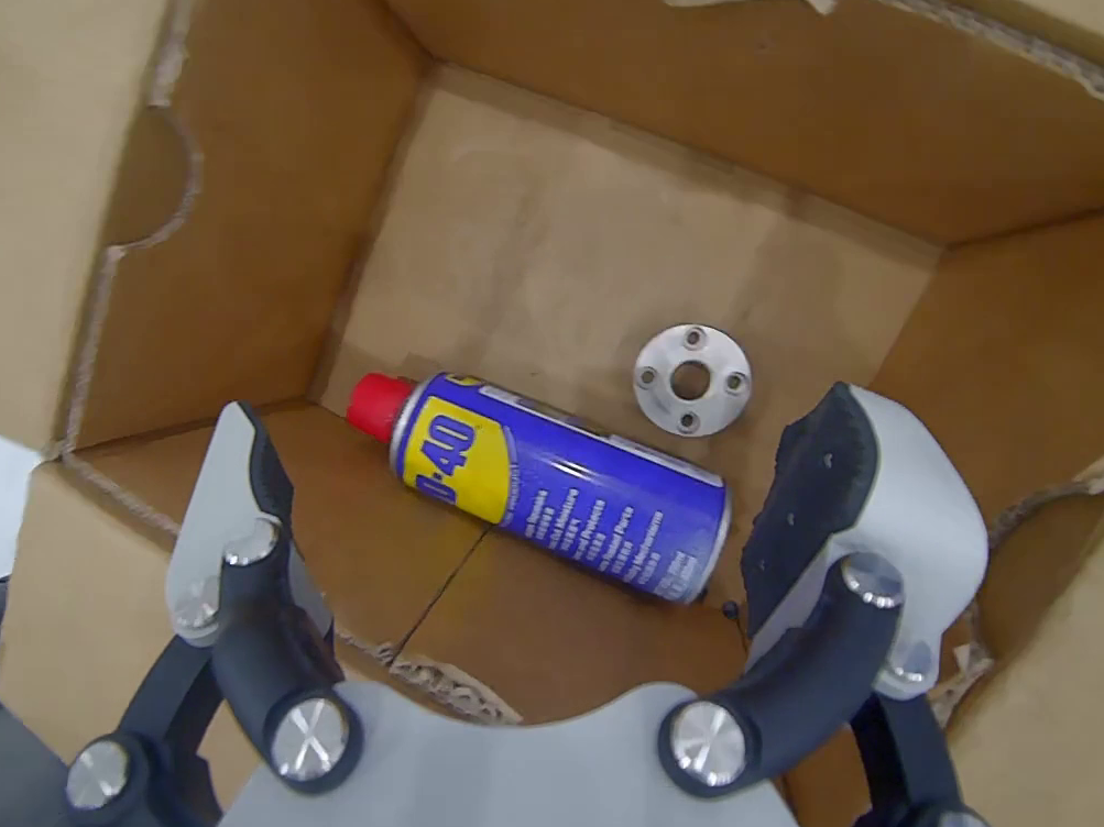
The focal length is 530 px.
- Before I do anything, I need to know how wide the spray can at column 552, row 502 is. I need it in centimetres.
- 6.1 centimetres
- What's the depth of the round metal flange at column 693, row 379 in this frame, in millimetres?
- 274 millimetres
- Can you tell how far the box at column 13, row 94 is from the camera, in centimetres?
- 16.8 centimetres
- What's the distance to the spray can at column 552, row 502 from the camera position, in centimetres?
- 24.2 centimetres
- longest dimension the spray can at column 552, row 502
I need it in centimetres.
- 16.3 centimetres
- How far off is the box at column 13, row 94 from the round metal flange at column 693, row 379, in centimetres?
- 30.0 centimetres
